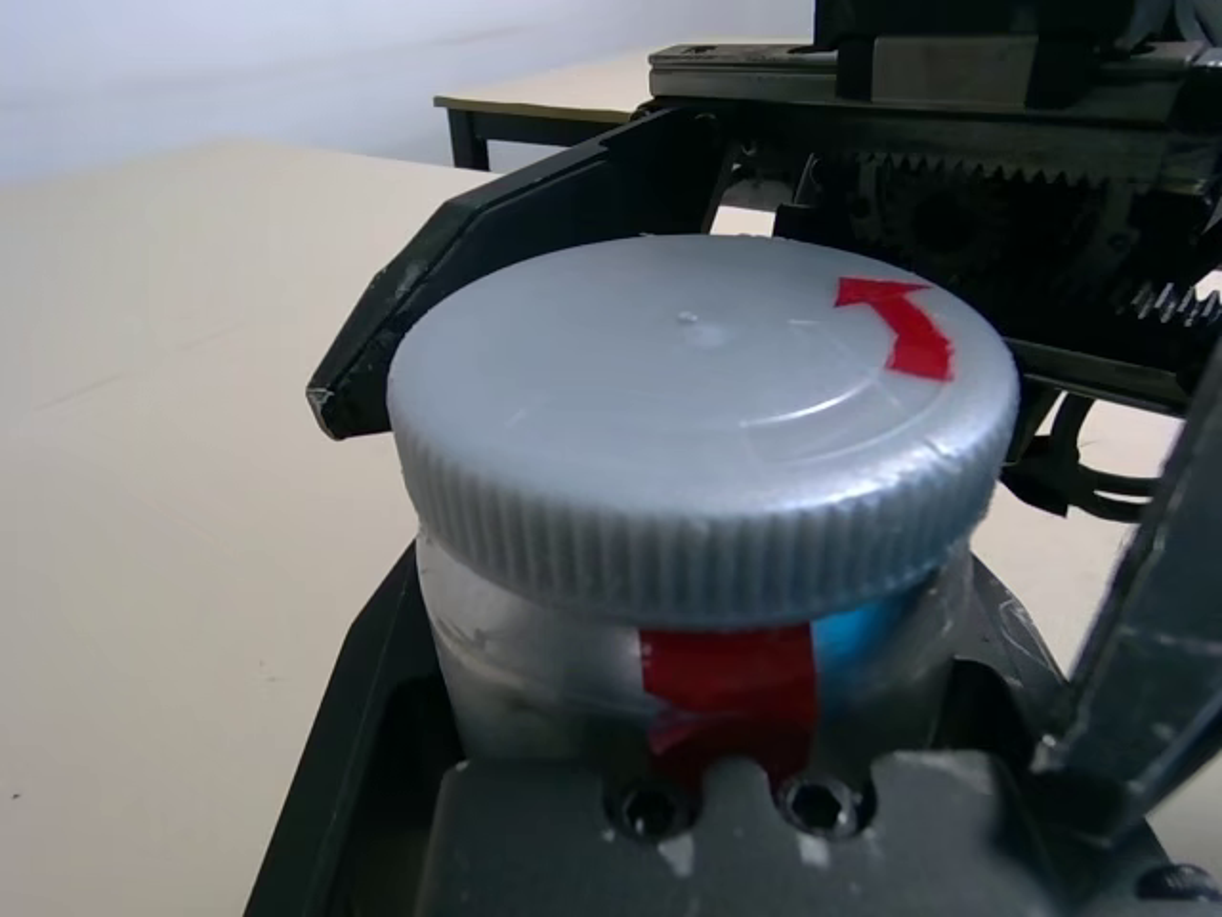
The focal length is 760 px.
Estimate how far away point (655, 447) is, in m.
0.063
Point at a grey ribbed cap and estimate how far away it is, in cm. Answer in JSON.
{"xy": [652, 430], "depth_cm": 6.5}
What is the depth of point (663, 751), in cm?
7.0
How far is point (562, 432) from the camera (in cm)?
6.5
